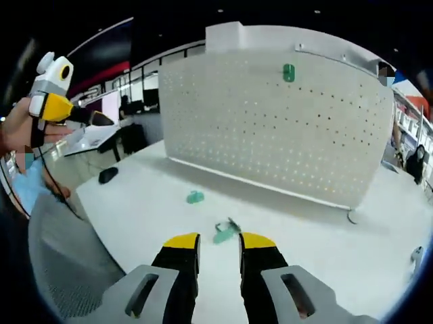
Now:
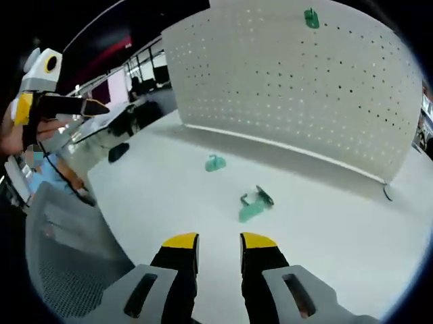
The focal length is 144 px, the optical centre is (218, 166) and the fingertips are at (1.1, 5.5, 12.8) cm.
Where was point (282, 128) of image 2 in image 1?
[254, 168]
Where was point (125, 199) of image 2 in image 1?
[116, 220]
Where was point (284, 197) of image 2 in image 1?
[252, 226]
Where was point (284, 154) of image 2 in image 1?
[254, 191]
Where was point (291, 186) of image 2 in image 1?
[257, 217]
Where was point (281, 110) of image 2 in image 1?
[255, 153]
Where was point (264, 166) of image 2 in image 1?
[236, 201]
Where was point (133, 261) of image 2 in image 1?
[125, 271]
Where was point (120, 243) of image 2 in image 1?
[113, 256]
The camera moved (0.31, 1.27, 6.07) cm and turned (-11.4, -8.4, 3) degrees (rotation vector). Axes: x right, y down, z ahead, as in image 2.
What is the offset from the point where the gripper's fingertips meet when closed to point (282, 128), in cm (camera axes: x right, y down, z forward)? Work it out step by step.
Match in image 1: (254, 168)
Lens distortion: small
With the camera's turn undone = (254, 168) rotated by (11.4, 8.4, -3) degrees = (278, 136)
Shift in y = 136 - 128 = 8 px, too small to triangulate
Depth by eye ≈ 30.6 cm
Right of the camera ≈ 14.9 cm
Down from the camera ≈ -9.1 cm
Offset = (right, down, depth) - fingertips = (14.9, -9.1, 30.6) - (1.1, 5.5, 12.8) = (13.8, -14.6, 17.8) cm
If I closed now, would that point be between the fingertips? no
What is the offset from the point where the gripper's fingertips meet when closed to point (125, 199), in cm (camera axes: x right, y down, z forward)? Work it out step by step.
Match in image 1: (116, 220)
Lens distortion: too large to triangulate
Depth by eye ≈ 26.7 cm
Right of the camera ≈ -21.0 cm
Down from the camera ≈ 7.3 cm
Offset = (right, down, depth) - fingertips = (-21.0, 7.3, 26.7) - (1.1, 5.5, 12.8) = (-22.1, 1.8, 13.9) cm
If I closed now, would that point be between the fingertips? no
